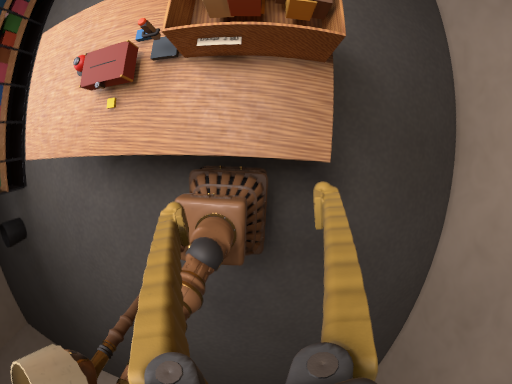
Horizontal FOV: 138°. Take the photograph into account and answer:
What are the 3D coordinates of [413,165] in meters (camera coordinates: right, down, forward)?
(1.488, -0.250, 1.620)

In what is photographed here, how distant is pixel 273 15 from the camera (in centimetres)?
72.1

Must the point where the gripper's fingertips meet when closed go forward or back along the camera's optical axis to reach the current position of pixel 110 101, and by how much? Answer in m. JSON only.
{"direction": "forward", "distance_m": 0.571}

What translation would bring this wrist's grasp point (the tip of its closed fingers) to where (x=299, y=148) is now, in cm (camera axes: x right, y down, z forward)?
(18.8, -20.0, 62.7)

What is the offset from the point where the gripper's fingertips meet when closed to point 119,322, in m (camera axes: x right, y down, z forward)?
(-0.386, 0.357, 0.210)

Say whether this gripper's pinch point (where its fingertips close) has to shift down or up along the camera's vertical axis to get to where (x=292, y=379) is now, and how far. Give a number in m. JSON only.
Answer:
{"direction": "down", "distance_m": 0.032}

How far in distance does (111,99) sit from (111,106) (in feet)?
0.12

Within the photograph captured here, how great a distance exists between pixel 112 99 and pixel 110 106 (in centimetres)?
3.6

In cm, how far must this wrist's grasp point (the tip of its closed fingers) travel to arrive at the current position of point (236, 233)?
80.2

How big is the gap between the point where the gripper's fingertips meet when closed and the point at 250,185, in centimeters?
101.3

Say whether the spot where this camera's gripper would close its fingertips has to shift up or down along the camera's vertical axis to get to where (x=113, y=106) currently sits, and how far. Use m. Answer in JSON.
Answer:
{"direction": "up", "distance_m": 0.431}

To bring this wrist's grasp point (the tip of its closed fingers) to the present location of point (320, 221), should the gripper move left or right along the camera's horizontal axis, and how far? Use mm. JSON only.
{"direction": "right", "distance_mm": 68}

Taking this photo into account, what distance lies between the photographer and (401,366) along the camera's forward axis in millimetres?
1742

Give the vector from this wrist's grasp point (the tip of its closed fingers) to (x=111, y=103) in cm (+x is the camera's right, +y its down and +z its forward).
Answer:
(-69.4, -44.9, 57.3)

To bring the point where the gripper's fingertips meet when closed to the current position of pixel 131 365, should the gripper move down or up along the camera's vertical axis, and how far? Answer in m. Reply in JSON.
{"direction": "down", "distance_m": 0.041}

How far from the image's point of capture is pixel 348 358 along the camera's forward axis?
0.04 meters

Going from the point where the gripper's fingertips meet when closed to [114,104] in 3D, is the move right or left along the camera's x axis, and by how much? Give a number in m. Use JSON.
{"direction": "left", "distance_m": 0.677}

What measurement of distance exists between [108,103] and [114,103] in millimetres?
39

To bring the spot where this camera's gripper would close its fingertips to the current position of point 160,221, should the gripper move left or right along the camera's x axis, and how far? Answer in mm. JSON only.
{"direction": "left", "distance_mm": 85}

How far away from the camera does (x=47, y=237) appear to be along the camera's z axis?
187.5cm
